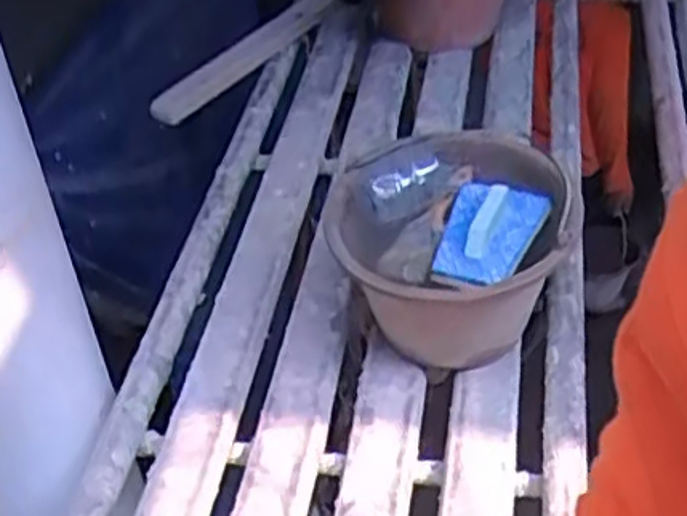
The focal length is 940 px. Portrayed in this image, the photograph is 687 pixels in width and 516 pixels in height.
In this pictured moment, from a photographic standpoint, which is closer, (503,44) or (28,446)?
(28,446)

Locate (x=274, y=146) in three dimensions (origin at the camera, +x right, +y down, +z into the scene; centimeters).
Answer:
(-9.4, -15.2, 127.8)

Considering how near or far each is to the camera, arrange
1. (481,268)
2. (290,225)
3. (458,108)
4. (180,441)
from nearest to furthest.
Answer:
1. (481,268)
2. (180,441)
3. (290,225)
4. (458,108)

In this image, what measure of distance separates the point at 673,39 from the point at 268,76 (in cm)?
60.9

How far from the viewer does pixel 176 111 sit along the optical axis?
1.363 m

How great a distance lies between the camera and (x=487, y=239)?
890 millimetres

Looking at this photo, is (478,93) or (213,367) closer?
(213,367)

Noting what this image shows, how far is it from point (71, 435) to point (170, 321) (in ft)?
0.544

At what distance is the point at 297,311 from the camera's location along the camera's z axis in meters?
1.043

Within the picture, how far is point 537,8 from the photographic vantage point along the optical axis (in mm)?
1507

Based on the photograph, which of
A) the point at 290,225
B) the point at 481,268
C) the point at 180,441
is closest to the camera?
the point at 481,268

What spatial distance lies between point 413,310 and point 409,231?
0.282ft

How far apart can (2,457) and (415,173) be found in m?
0.525

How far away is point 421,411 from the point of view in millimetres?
940

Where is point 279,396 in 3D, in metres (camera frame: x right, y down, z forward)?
(-0.065, 0.141, 0.956)

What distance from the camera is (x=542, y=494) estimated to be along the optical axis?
35.03 inches

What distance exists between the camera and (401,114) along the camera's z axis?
4.290ft

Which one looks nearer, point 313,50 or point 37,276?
point 37,276

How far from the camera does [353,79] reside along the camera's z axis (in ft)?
4.594

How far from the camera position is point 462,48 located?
1.417 m

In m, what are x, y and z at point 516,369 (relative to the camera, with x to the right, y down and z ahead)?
(0.178, 0.115, 0.965)

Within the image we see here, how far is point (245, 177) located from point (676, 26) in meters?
0.701

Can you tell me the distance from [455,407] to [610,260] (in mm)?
2033
